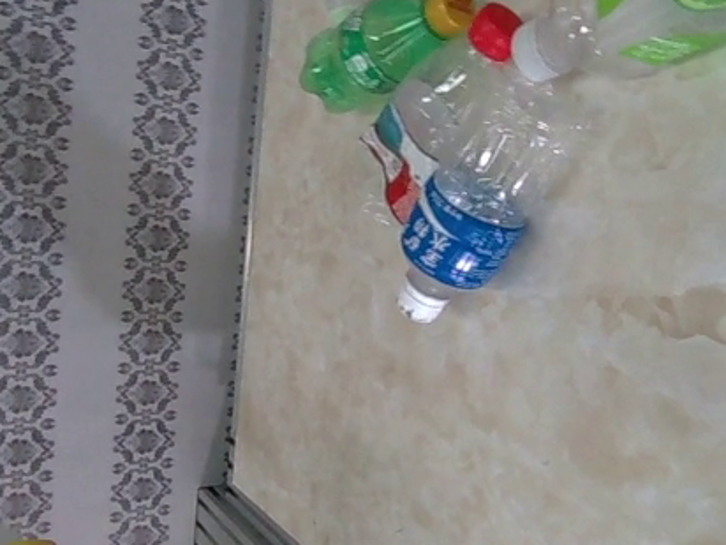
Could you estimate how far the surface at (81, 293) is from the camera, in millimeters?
764 millimeters.
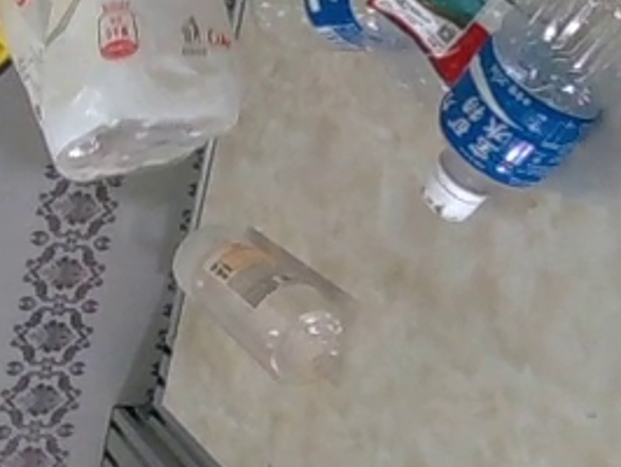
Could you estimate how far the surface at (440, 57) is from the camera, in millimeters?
478 millimeters.
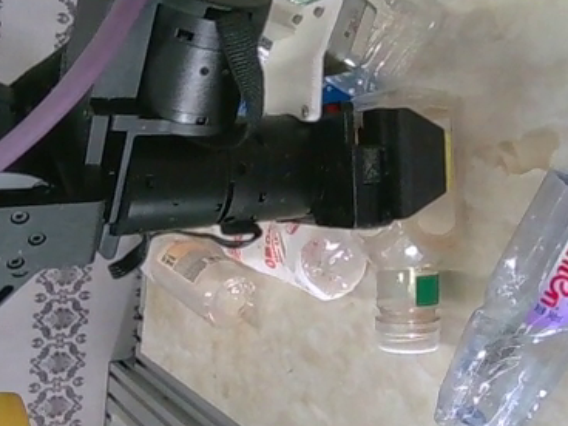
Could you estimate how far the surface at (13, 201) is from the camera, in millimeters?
223 millimeters.
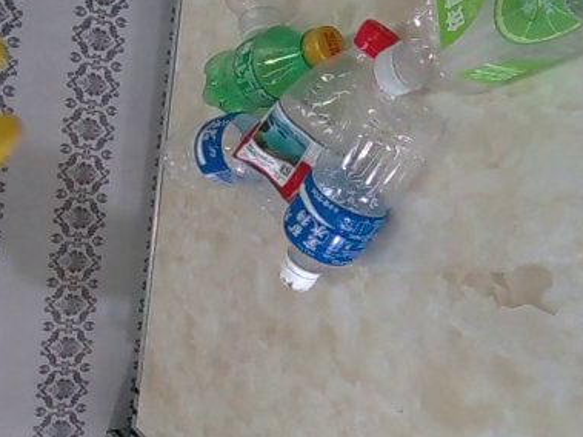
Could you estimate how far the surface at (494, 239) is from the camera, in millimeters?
375 millimeters.
